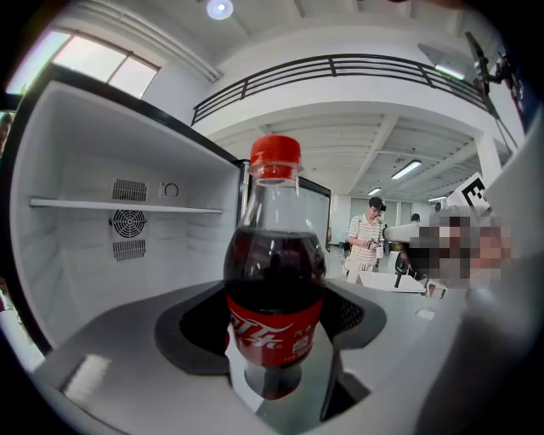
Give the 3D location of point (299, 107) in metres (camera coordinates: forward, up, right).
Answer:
(1.214, 1.284, 0.314)

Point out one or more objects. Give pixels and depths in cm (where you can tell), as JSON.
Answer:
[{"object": "cola bottle", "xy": [274, 279], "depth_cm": 7.4}, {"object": "small black fridge", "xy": [128, 238]}, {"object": "shelf", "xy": [120, 205]}]

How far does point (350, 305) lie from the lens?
0.07 m

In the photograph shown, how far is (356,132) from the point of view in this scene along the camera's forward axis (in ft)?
5.57

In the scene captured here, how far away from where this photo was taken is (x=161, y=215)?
0.30 metres

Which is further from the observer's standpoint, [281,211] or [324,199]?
[324,199]

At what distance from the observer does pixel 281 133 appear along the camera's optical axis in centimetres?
214.3

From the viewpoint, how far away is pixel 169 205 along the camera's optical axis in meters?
0.33

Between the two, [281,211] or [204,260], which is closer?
[281,211]

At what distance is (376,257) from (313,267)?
5.966ft

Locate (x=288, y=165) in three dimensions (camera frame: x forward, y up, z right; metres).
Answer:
(0.088, 0.037, 0.011)

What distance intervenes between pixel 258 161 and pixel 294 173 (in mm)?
28

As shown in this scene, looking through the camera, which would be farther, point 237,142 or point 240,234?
point 237,142

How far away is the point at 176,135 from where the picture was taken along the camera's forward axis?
0.485 feet

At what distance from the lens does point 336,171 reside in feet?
11.29

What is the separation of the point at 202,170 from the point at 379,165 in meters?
3.79

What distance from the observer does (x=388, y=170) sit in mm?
2630

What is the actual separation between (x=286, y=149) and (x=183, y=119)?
3741 millimetres
